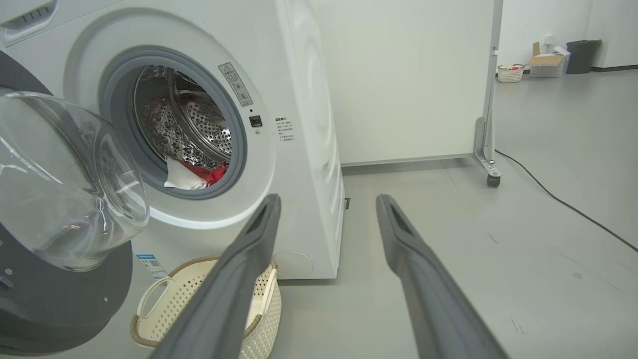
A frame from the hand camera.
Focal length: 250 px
**Question:** Is a dark bin visible? (Y/N)
**Answer:** Y

**Question:** Does the surface at (562, 280) appear closer to the camera than the surface at (102, 252) in this picture? (Y/N)
**Answer:** N

